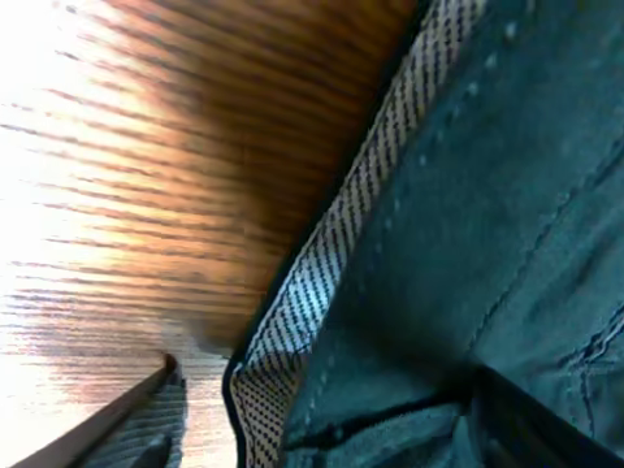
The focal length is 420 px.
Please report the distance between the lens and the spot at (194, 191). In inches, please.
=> Around 2.7 inches.
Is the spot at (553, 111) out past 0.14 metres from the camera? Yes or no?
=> no
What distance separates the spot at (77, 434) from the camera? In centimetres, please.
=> About 6.4 centimetres.
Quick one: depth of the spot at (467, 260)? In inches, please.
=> Its depth is about 3.6 inches.
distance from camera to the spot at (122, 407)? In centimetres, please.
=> I'd say 7.3 centimetres.
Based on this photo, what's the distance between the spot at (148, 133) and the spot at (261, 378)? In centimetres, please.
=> 5.8 centimetres or so.
